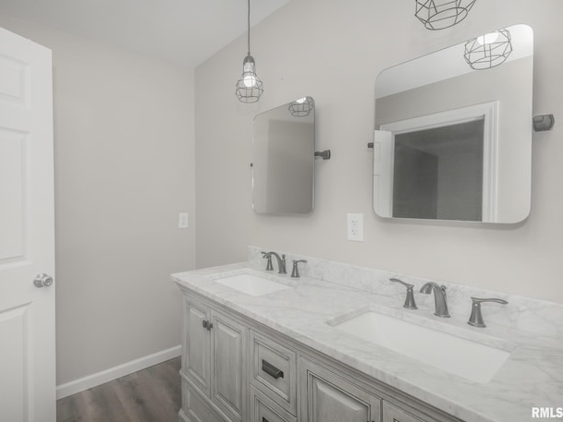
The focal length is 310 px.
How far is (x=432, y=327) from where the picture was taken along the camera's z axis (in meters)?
1.10

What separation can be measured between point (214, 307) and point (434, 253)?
3.35 feet

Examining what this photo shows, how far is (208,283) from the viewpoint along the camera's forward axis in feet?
5.12

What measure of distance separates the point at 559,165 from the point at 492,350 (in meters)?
0.62

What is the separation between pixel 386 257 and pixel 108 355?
7.18ft

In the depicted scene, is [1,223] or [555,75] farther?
[1,223]

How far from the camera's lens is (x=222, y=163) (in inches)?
96.0

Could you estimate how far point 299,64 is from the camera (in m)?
1.81

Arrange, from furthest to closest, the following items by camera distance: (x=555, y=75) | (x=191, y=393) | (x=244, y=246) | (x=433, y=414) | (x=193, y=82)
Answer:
(x=193, y=82) > (x=244, y=246) > (x=191, y=393) > (x=555, y=75) > (x=433, y=414)

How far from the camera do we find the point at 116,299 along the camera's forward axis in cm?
235

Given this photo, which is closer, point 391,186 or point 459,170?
point 459,170

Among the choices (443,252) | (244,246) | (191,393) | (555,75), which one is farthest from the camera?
(244,246)

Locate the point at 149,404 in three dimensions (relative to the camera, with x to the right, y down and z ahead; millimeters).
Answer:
(-877, 1288, 2026)

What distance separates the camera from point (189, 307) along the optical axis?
1.69 metres

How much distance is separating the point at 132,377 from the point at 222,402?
4.33 ft

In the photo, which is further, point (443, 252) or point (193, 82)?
point (193, 82)

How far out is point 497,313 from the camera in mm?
1078

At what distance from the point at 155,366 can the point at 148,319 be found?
1.26 feet

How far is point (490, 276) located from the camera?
1.12m

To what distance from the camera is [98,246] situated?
88.6 inches

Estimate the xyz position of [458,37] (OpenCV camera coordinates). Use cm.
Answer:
(69, -68, 120)

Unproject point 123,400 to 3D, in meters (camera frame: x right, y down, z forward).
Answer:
(-1.08, 1.29, 2.08)

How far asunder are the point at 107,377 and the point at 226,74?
8.07ft
